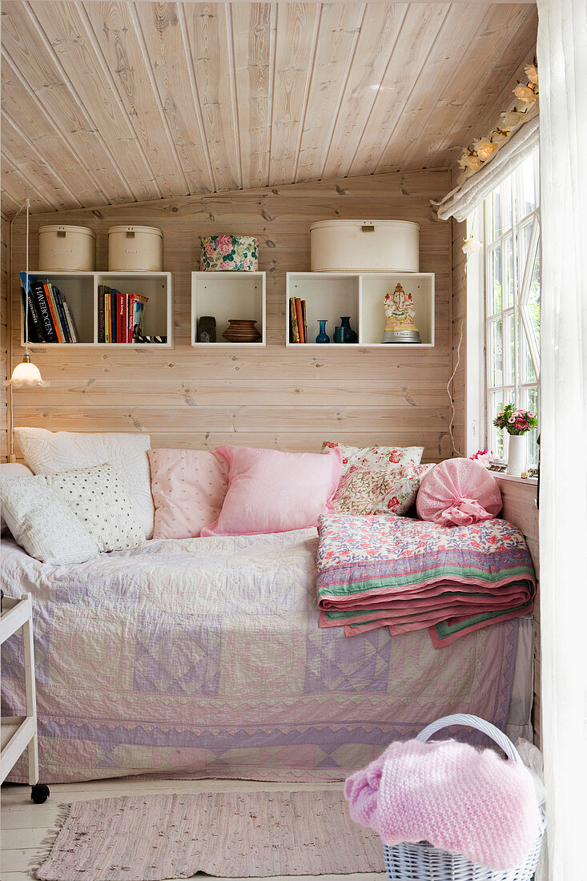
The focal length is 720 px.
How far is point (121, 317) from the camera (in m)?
3.332
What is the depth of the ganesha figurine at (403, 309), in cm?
339.1
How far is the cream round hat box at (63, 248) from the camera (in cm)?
333.6
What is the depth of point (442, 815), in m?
1.328
